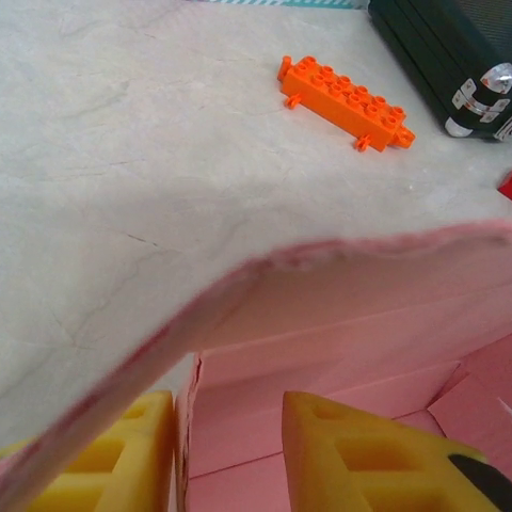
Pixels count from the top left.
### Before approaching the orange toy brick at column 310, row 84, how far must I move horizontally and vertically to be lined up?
The offset is 6.6 cm to the right and 5.1 cm up.

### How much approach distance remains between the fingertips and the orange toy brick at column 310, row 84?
Around 28.0 cm forward.

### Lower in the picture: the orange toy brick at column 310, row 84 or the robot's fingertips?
The robot's fingertips are lower in the picture.

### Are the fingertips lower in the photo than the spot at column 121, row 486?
No.

